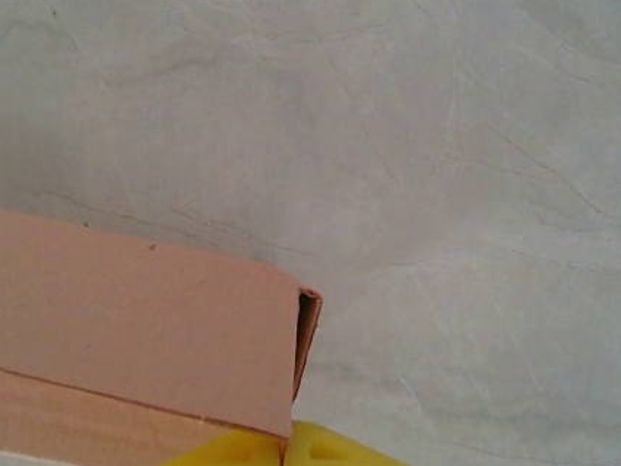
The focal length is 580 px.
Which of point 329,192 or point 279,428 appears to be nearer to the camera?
point 279,428

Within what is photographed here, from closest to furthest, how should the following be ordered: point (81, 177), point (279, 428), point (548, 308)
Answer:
point (279, 428)
point (81, 177)
point (548, 308)

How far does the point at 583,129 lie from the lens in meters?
0.224

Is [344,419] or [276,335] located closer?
[276,335]

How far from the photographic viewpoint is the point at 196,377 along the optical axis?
0.082 meters

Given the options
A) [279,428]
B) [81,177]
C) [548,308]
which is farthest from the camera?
[548,308]

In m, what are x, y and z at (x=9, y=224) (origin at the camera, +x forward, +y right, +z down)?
(0.103, -0.056, -0.002)

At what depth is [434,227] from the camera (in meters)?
0.217

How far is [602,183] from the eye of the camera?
0.225 metres

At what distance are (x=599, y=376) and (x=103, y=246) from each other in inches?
7.86

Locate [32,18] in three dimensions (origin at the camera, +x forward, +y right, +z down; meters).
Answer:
(0.199, -0.100, -0.077)

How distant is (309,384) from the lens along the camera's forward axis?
212 millimetres

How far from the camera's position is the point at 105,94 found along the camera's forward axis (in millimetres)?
203

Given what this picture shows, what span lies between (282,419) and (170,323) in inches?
0.94

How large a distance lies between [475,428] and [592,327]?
0.059 m

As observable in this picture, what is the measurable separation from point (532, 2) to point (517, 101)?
38 mm

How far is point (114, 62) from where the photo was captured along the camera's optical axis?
0.203 meters

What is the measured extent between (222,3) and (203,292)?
146 millimetres

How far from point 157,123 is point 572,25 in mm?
160

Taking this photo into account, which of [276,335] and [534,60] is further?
[534,60]

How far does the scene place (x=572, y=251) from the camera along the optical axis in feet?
0.735

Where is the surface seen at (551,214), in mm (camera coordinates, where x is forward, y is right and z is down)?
(223, 91, -7)

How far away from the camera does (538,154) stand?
222mm
